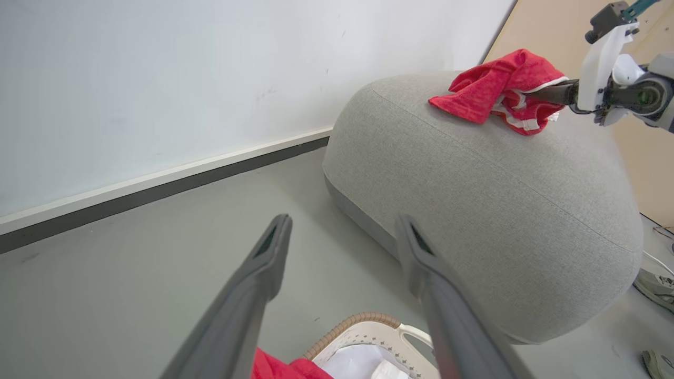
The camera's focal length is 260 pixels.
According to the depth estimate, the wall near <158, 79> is 41.8 cm from the camera.
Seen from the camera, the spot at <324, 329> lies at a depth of 46.4 cm.
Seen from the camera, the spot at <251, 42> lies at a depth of 49.2 cm.
